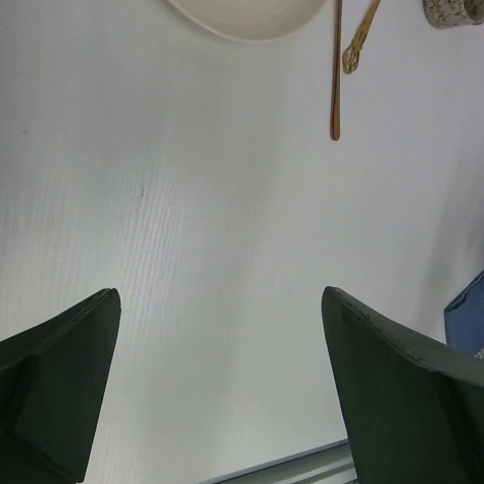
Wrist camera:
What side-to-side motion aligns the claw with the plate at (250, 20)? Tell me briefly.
Roughly 0.02 metres to the right.
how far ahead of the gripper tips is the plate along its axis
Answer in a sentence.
It's 0.24 metres.
